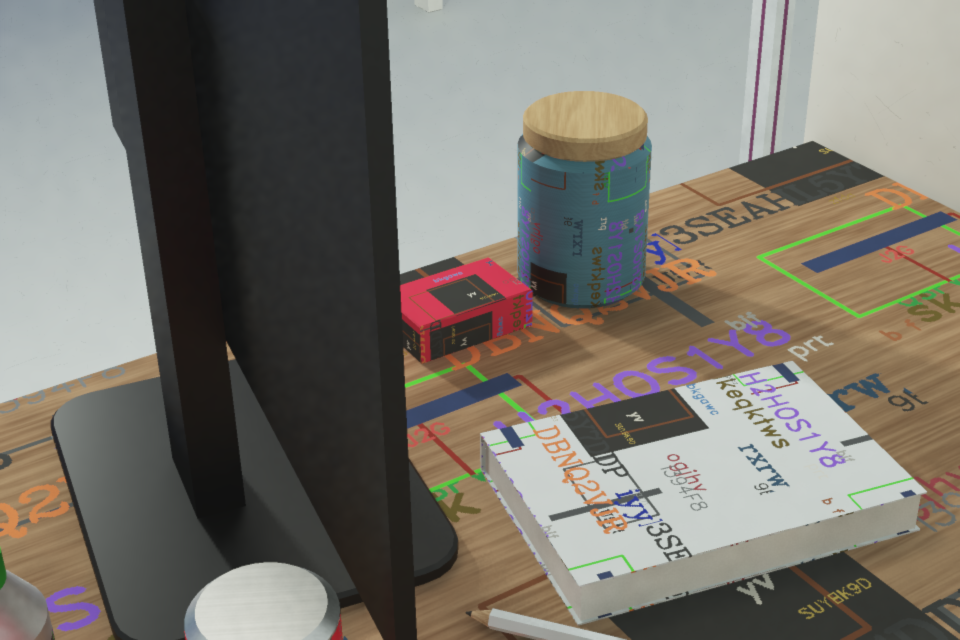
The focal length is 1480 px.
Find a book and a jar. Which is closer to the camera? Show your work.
Book: pixel (694, 489), depth ≈ 73.3 cm
Jar: pixel (583, 198), depth ≈ 88.2 cm
Comparison: 73.3 < 88.2
Closer to the camera: book
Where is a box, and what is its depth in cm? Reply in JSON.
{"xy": [462, 309], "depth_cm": 87.9}
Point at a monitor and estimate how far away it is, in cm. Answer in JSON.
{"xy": [292, 301], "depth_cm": 55.2}
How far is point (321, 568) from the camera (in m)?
0.71
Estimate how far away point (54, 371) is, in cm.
241.4
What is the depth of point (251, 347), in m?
0.65
